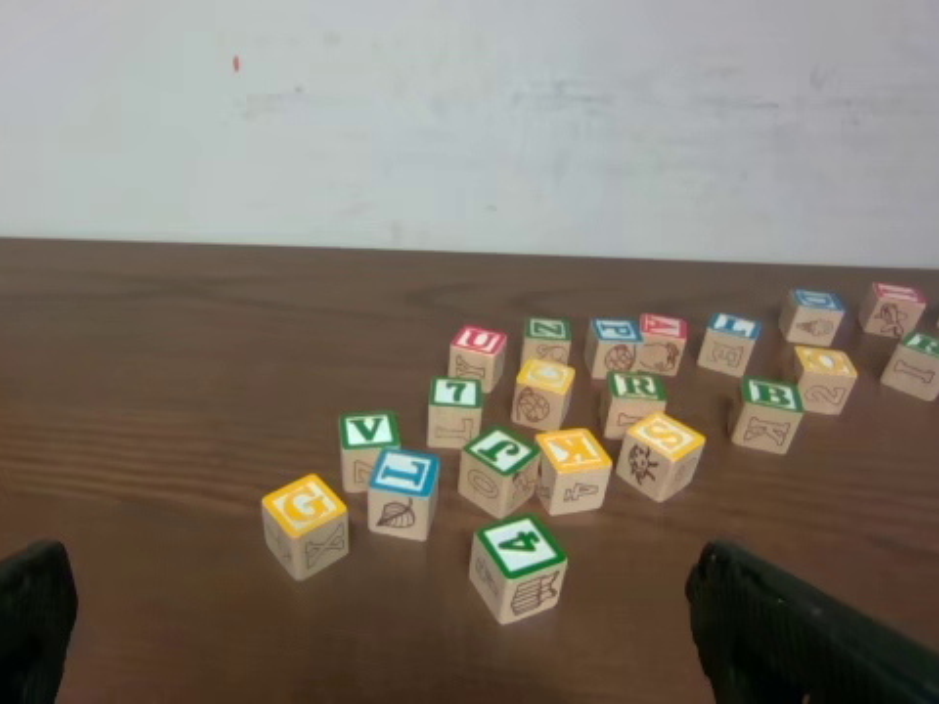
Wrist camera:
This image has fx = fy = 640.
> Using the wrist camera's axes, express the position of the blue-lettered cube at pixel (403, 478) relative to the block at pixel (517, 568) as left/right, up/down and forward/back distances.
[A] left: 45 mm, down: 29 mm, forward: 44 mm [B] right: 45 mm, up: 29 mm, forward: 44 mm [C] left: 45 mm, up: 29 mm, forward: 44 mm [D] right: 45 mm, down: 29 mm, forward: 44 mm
[C] left: 45 mm, up: 29 mm, forward: 44 mm
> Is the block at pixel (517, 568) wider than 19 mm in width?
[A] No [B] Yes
[B] Yes
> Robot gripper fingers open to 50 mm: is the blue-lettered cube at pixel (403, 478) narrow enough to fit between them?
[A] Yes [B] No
[A] Yes
